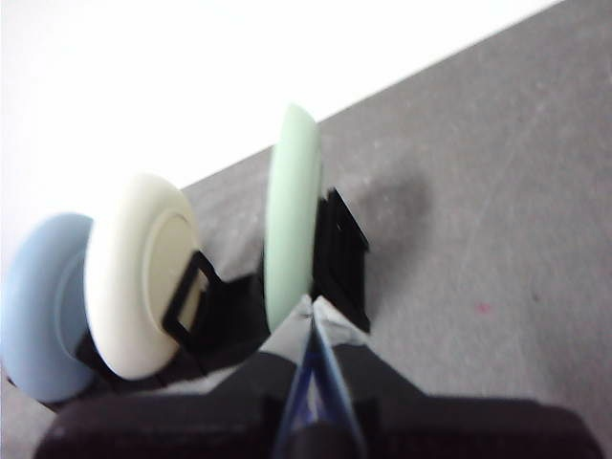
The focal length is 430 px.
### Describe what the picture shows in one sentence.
A blue, a cream-white and a pale green plate stand upright in a black rack on a grey surface, with a gripper in the foreground.

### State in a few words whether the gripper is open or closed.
It looks closed.

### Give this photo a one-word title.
Plates

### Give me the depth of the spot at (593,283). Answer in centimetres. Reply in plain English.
Measured from the camera, the spot at (593,283) is 29.7 centimetres away.

